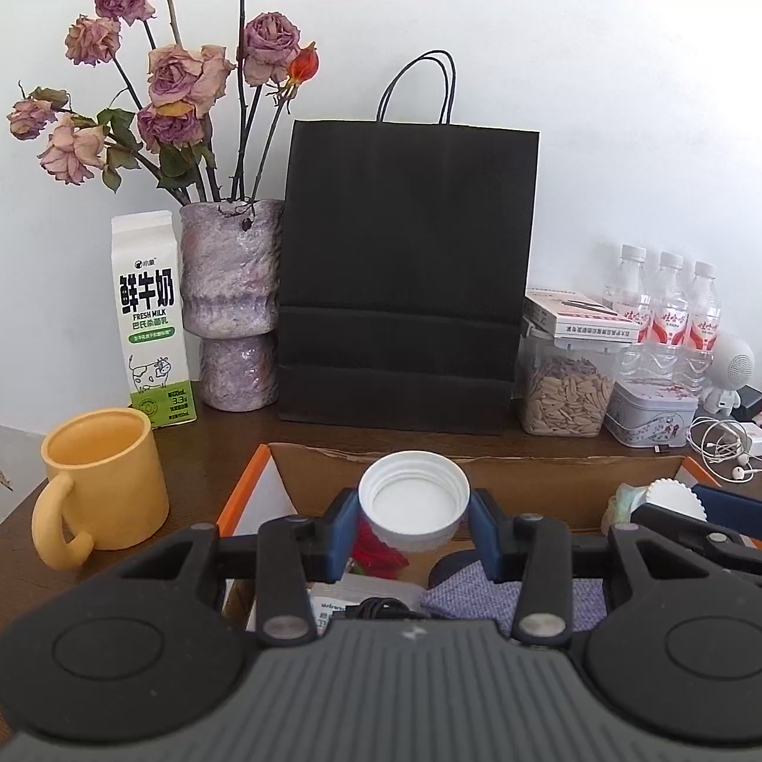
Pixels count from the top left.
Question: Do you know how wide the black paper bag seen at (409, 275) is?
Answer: ~252 mm

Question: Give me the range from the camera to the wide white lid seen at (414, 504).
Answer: ~153 mm

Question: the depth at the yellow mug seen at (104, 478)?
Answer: ~236 mm

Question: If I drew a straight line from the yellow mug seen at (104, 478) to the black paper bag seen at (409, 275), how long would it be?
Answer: ~330 mm

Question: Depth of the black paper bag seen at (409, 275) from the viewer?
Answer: ~430 mm

